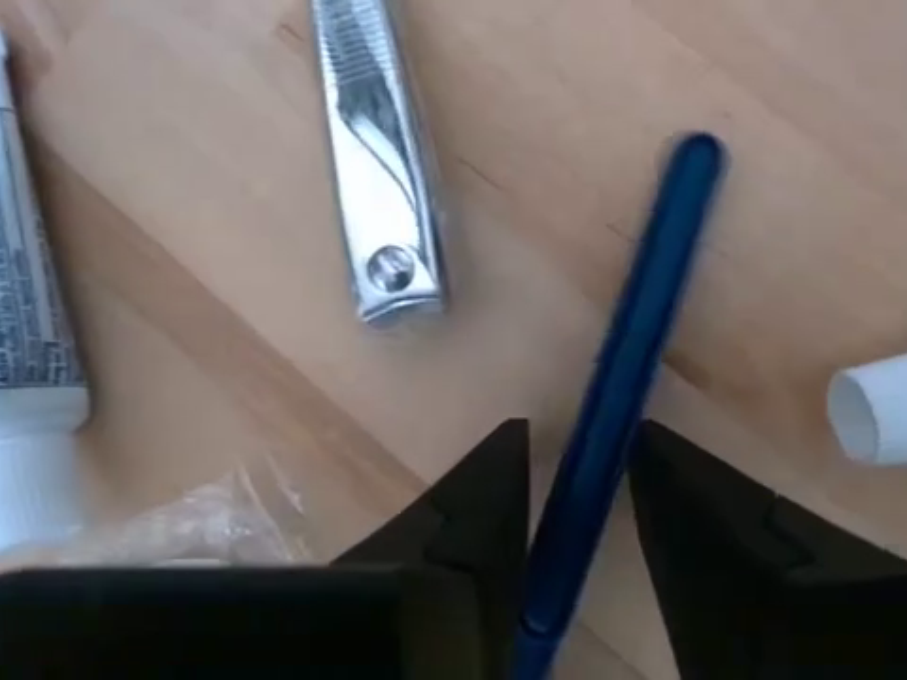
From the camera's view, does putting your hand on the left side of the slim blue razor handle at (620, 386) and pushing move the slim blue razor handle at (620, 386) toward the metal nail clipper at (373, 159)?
no

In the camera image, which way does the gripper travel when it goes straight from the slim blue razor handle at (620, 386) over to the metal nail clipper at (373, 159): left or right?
left

